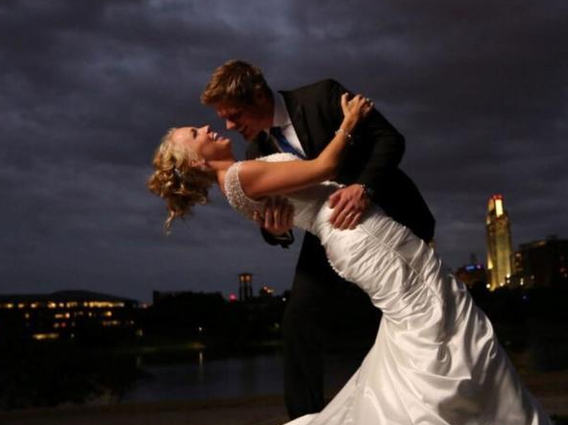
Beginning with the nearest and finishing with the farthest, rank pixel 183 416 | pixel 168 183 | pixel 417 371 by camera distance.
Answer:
pixel 417 371 < pixel 168 183 < pixel 183 416

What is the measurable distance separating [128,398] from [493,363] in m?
14.1

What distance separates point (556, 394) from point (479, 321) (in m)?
4.31

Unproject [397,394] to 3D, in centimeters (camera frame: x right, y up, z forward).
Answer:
(53, -85, 336)

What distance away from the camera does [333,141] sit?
3.58m

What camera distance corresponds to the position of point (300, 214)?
3.80 m

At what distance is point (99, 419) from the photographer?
23.3 feet

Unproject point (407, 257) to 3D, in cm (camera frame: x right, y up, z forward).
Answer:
(62, -22, 354)

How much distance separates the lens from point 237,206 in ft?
12.2

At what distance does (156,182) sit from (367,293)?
1238 mm

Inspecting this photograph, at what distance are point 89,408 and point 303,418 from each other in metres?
4.56

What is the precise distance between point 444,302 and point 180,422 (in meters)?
3.81

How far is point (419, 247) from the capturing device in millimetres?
3611

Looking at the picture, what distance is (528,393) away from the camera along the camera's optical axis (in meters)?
3.46

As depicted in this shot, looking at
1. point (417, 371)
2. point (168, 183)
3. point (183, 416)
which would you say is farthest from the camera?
point (183, 416)

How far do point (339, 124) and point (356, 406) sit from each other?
1.54 meters

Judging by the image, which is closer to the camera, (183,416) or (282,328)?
(282,328)

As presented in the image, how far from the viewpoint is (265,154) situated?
425 centimetres

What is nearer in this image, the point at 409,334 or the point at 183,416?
the point at 409,334

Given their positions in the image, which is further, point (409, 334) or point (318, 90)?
point (318, 90)

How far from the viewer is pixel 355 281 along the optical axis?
3.67 meters

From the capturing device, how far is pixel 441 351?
3261 millimetres

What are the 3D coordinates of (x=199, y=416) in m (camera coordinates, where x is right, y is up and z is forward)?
(-0.76, -1.89, 6.90)
